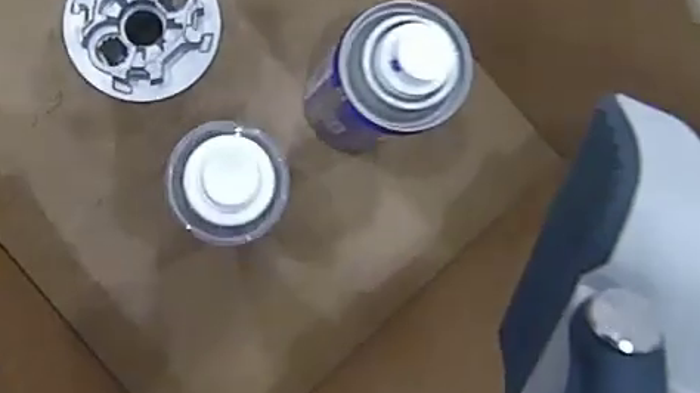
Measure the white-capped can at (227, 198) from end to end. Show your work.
Actual size ≈ 3.9 cm
Edge pixels: (227, 121), (227, 244)
Apparent size = 244 - 121 = 123 px
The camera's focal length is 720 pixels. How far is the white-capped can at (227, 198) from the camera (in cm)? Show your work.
Depth = focal length · actual size / apparent size = 720 · 3.9 / 123 = 22.8 cm
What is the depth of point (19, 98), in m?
0.309
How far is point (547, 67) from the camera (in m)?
0.273
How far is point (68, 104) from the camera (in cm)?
31.0
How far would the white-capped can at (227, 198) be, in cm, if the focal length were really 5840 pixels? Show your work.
Depth = focal length · actual size / apparent size = 5840 · 3.9 / 123 = 185.2 cm
